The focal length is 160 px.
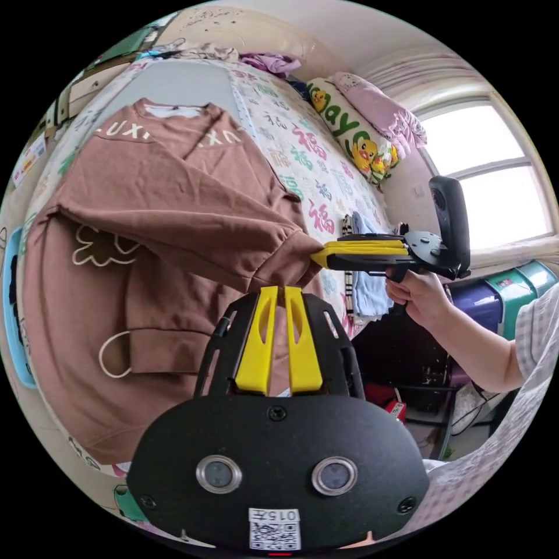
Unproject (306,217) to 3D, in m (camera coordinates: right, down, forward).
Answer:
(0.069, -0.182, 0.417)

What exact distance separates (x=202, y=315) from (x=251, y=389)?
188mm

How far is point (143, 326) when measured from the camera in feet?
0.54

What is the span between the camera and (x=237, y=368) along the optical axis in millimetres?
66

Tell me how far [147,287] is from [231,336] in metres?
0.18

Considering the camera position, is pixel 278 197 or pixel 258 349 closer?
pixel 258 349

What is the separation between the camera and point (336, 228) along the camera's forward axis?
0.50 metres

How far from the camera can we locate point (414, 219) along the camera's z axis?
1.00 metres

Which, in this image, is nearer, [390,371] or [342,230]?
[342,230]

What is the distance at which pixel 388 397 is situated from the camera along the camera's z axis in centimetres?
72.5

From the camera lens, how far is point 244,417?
0.143ft

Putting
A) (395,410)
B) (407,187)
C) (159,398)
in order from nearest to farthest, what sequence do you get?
1. (159,398)
2. (395,410)
3. (407,187)

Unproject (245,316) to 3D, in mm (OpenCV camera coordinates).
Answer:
(-21, 18, 93)

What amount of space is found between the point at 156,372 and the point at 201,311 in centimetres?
11.1

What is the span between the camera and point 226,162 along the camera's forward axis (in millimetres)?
273

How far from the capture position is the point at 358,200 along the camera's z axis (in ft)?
2.31

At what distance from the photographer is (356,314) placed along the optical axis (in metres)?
0.47

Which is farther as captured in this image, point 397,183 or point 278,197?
point 397,183

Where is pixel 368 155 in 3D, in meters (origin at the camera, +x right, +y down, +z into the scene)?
(0.526, -0.773, 0.711)

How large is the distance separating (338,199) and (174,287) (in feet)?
2.00

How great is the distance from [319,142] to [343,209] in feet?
1.32

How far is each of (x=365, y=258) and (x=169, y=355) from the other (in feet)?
0.89

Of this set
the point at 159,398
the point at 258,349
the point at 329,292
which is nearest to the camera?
the point at 258,349
